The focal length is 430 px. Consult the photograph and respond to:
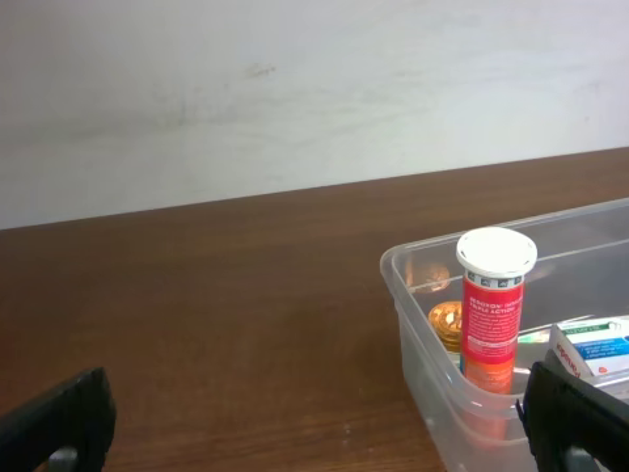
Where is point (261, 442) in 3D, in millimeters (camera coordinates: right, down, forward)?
(-35, 138, 284)

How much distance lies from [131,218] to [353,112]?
36.2cm

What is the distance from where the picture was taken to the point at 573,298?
34.1cm

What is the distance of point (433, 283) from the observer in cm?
29.0

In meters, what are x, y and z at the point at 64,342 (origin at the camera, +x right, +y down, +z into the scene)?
(-0.234, 0.100, 0.401)

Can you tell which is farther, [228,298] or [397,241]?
[397,241]

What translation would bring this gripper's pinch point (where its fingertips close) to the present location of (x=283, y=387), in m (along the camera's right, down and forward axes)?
(-0.024, 0.080, 0.226)

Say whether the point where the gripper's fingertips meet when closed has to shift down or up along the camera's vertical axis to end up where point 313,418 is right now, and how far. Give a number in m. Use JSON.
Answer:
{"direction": "down", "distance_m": 0.093}

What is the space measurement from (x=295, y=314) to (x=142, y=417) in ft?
0.492

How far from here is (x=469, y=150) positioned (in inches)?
24.76

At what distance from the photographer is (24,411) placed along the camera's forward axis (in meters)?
0.073

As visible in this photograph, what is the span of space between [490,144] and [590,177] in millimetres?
139

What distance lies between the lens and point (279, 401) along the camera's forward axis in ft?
1.020

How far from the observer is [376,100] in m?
0.590

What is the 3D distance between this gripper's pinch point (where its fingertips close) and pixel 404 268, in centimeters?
18.8

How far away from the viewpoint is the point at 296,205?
0.602 metres

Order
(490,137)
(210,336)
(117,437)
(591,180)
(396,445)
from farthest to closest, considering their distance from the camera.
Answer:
(490,137) → (591,180) → (210,336) → (117,437) → (396,445)

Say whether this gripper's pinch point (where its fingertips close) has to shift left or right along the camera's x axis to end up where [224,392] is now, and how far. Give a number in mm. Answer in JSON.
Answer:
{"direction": "left", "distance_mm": 69}

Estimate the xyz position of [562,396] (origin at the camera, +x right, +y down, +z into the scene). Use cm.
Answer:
(4.7, 3.1, 7.9)

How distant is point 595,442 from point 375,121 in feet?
1.873

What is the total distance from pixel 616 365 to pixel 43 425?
1.014ft

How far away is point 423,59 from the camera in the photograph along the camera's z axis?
565 mm

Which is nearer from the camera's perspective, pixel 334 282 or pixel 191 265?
pixel 334 282

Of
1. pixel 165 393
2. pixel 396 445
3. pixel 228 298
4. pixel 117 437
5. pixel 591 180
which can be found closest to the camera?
pixel 396 445

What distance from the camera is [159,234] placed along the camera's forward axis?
1.897 ft

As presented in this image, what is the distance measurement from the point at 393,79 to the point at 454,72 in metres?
0.083

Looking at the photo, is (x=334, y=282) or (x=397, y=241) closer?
(x=334, y=282)
